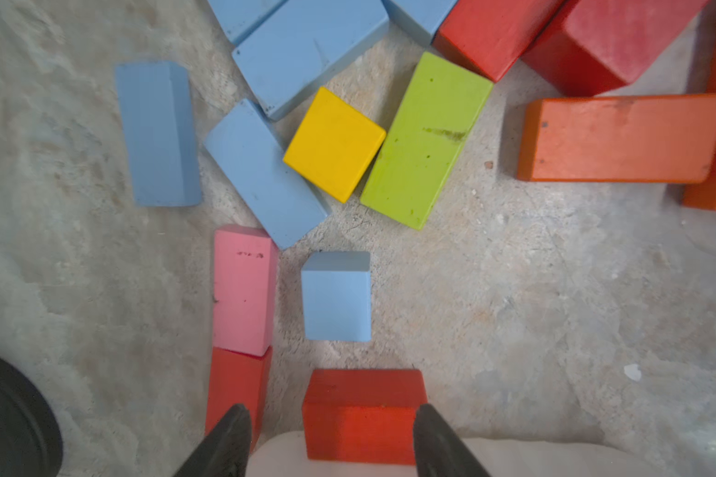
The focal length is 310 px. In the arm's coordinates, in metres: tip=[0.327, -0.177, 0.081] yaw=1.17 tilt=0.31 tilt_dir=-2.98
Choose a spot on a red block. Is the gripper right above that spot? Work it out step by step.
Red block: at (360, 413)
Where the gripper would land: (348, 346)
Gap right in the picture ≈ 0.006 m
Gap up in the picture ≈ -0.032 m
Picture right, in the arm's axes = (cos(yaw), sin(yaw)) = (cos(1.17), sin(1.17)) = (0.390, 0.921)
Picture up, in the arm's axes = (-sin(yaw), cos(yaw)) = (-0.921, 0.390)
Move = gap right × picture right + gap up × picture up = 0.006 × (0.390, 0.921) + (-0.032) × (-0.921, 0.390) = (0.032, -0.007) m
New position = tip + move = (0.327, -0.177) + (0.032, -0.007) = (0.359, -0.184) m
Distance to move = √(0.032² + (-0.007)²) = 0.033 m
Lined up (within 0.02 m)? 0.033 ≥ 0.02, so no
